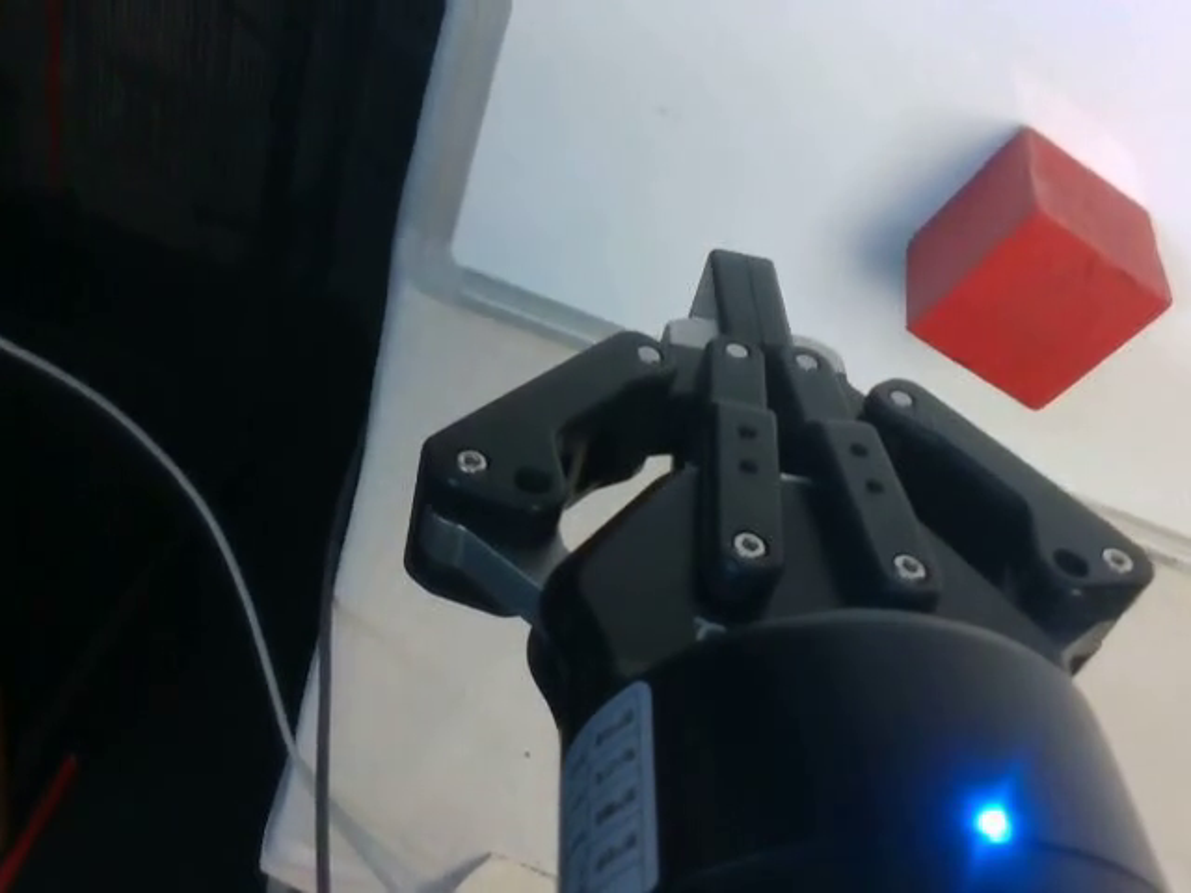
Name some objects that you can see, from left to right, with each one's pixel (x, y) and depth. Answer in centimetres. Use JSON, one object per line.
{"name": "white board", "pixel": [622, 142], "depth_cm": 36.2}
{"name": "red cube", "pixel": [1037, 270], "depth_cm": 30.3}

